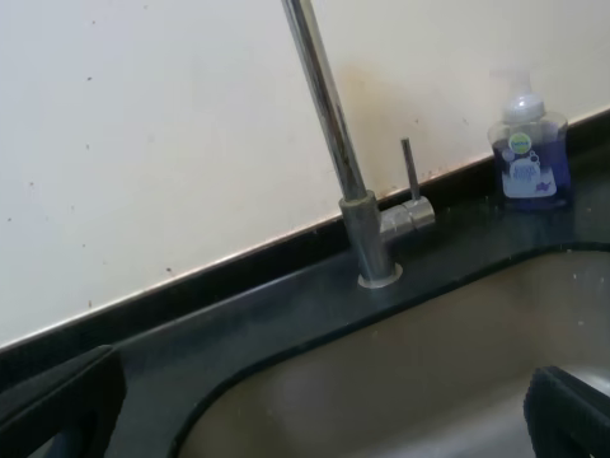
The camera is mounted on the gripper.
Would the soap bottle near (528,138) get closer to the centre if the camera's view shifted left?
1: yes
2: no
2
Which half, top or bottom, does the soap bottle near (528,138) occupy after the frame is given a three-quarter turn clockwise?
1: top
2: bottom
1
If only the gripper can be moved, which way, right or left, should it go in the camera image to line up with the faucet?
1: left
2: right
2
